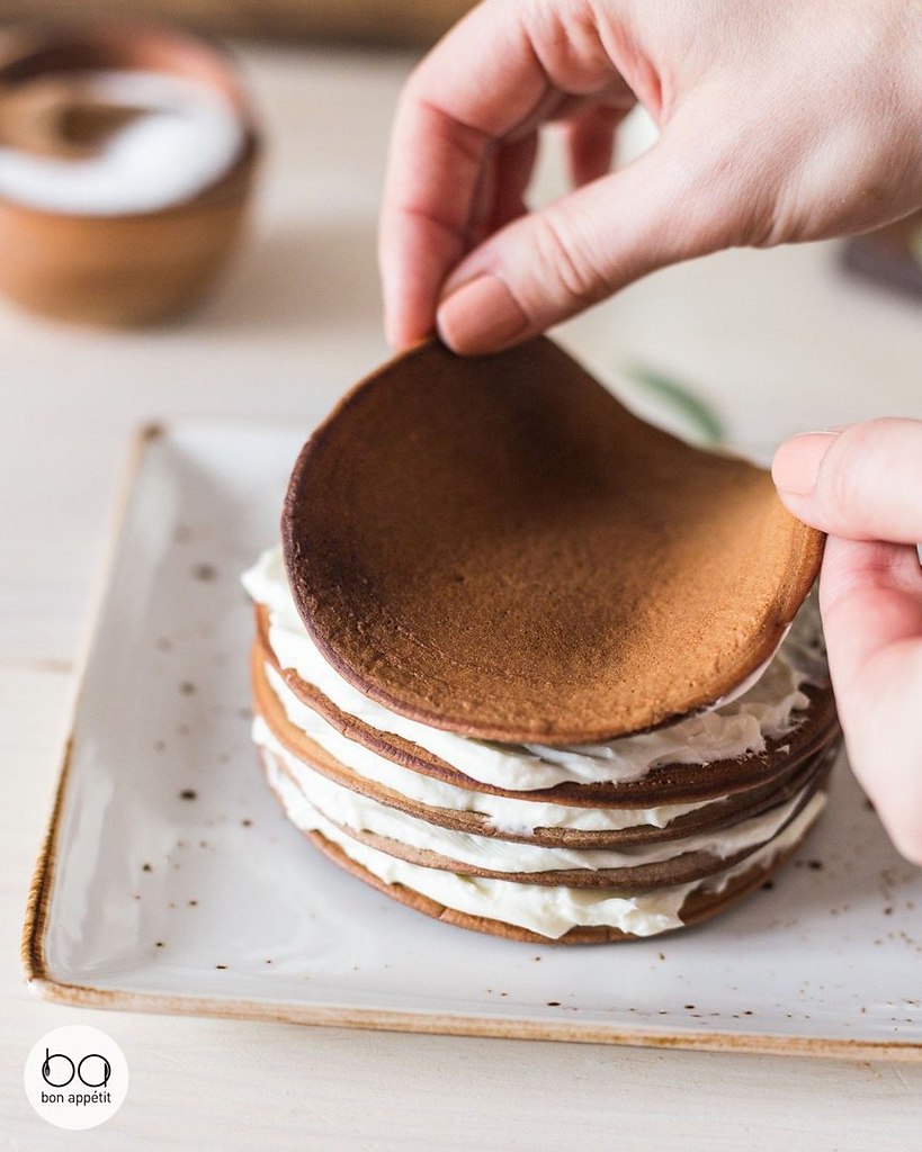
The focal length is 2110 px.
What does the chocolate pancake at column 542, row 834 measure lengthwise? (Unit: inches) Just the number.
4.0

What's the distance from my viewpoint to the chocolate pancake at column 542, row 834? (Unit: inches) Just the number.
16.0

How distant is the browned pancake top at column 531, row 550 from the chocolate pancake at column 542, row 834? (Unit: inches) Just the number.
2.4

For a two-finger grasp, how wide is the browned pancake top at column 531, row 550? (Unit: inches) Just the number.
4.1

